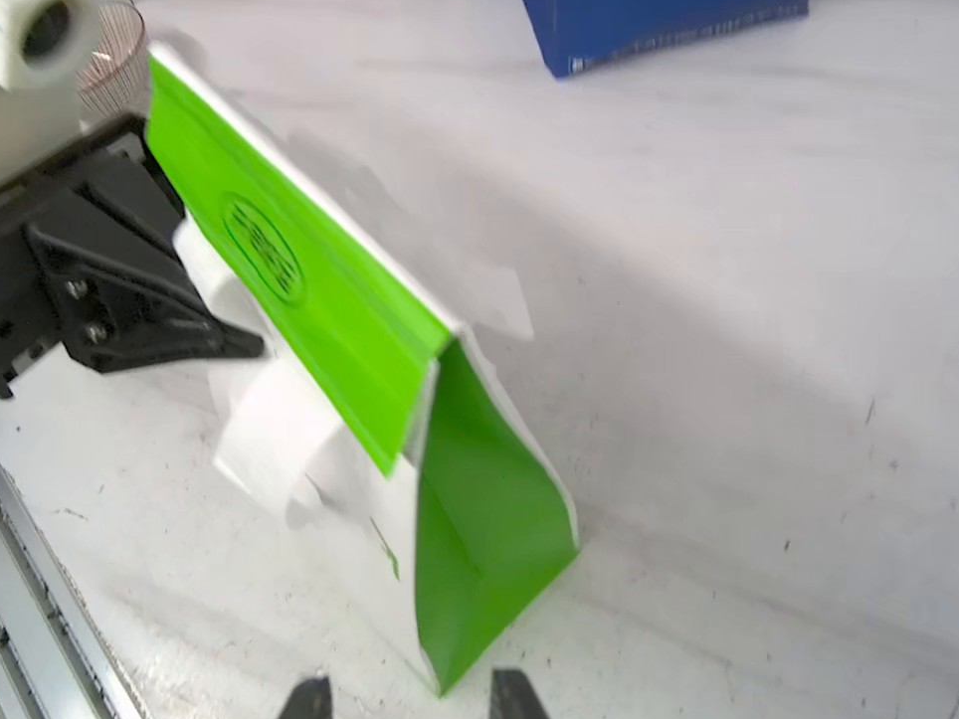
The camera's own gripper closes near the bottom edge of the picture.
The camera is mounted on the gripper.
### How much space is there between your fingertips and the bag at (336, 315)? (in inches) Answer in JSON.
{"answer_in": 2.7}

